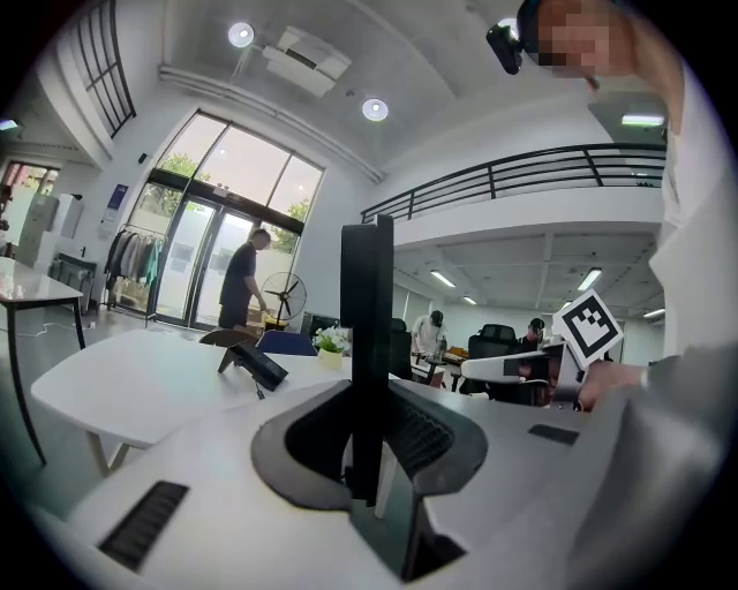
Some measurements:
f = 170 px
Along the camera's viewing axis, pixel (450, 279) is 420 cm out.
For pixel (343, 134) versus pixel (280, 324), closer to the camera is pixel (280, 324).
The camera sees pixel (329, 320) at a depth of 313 cm.
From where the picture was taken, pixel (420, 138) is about 323 cm away.
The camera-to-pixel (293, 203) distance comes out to 354 cm.
